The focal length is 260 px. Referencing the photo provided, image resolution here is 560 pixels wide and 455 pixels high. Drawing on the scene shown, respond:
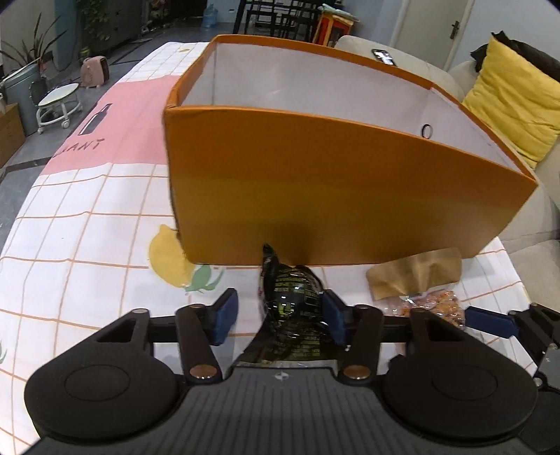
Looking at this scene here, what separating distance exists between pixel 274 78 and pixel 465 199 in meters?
0.234

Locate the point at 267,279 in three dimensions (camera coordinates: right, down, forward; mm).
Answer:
(-7, 25, 139)

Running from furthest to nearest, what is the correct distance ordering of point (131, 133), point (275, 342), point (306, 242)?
point (131, 133) > point (306, 242) > point (275, 342)

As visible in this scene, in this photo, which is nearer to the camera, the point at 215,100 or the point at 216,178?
the point at 216,178

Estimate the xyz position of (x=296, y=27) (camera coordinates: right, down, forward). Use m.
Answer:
(0.187, -2.438, 2.384)

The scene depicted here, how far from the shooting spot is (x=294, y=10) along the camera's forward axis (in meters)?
2.414

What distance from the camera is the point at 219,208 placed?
0.133m

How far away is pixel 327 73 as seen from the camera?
26.1 centimetres

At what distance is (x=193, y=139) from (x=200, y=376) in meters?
0.088

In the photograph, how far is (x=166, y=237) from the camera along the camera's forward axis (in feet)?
0.600

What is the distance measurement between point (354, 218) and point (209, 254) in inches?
3.69

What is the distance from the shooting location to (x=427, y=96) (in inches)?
11.07

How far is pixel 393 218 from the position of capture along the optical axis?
6.10 inches

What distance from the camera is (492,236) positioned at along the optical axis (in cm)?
19.9

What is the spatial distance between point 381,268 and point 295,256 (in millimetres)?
64

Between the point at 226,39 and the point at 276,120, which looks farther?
the point at 226,39

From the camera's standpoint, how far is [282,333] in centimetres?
12.6

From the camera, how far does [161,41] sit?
2277 millimetres

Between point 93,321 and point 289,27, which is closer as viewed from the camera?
point 93,321

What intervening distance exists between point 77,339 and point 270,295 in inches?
5.24

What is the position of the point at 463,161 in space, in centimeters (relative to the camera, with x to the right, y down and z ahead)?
(10.6, -4.1, 12.1)

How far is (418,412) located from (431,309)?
134 millimetres

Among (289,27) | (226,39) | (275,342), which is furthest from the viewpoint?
(289,27)
